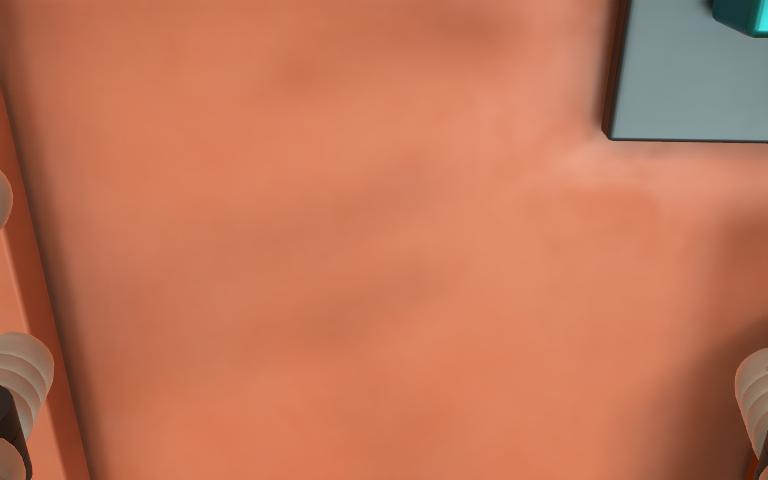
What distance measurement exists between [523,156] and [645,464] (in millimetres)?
156

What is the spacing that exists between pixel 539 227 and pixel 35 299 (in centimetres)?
19.1

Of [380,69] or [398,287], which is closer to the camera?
[380,69]

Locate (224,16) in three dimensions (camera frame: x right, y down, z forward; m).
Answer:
(-0.053, -0.074, 0.243)

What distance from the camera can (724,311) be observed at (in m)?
0.29

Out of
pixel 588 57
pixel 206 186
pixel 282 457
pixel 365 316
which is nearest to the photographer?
pixel 588 57

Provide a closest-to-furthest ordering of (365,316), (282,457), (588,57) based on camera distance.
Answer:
(588,57) < (365,316) < (282,457)

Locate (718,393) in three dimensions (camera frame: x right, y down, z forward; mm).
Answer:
(139, 64, 304)

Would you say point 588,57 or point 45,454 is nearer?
point 588,57

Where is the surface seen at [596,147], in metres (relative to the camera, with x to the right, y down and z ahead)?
(0.075, -0.033, 0.259)

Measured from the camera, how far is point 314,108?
256 millimetres

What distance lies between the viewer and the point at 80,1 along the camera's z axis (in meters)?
0.24

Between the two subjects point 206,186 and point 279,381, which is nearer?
point 206,186

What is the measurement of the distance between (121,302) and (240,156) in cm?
8.2

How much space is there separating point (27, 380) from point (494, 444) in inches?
8.92

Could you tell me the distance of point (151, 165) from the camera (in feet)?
0.88

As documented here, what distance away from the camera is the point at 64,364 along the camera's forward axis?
1.011 feet

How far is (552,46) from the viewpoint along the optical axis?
24.4 cm

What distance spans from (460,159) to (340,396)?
116 millimetres

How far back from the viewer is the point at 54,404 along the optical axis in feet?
0.96

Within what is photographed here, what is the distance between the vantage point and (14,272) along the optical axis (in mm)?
261

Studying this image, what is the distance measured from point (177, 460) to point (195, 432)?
0.02m

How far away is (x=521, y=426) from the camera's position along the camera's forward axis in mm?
315
